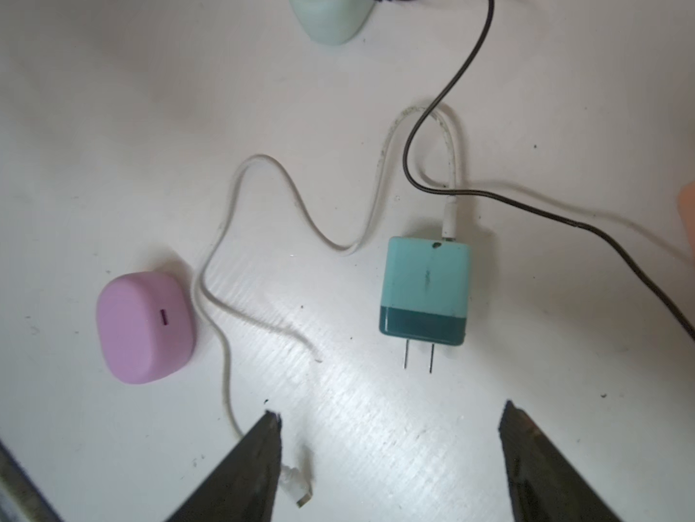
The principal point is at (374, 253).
Suppose the fingertips of the gripper sit at the origin. Along the camera axes, x right, y down, z forward, where is the teal charger, in centimetres?
Answer: [1.8, -3.2, 5.7]
